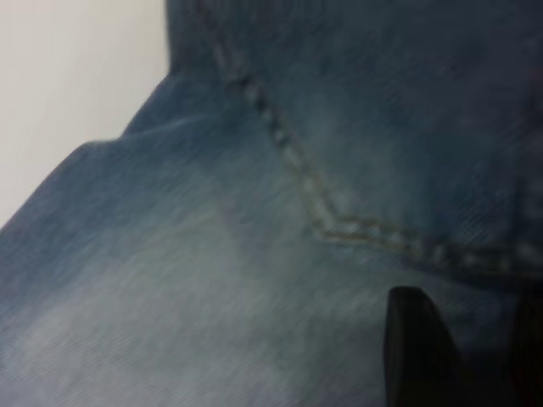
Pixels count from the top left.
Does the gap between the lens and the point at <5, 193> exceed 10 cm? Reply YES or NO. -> YES
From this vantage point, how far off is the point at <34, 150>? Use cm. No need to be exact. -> 23 cm
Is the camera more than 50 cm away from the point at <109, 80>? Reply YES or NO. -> NO
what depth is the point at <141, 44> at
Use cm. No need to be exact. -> 23 cm
